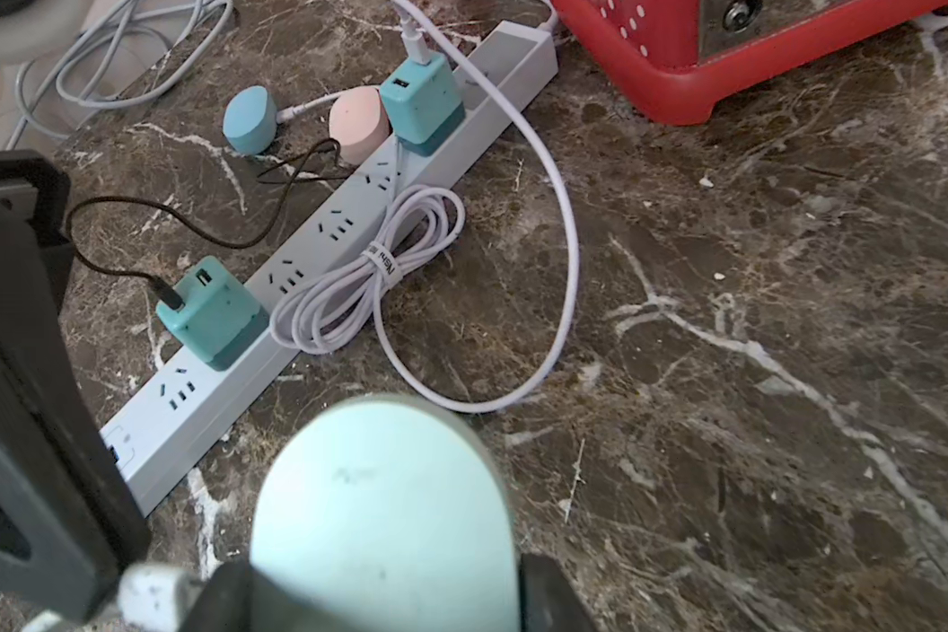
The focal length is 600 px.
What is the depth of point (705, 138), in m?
0.341
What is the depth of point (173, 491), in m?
0.341
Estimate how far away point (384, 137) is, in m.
0.431
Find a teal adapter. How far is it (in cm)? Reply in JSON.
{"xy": [218, 322], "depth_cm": 31.6}
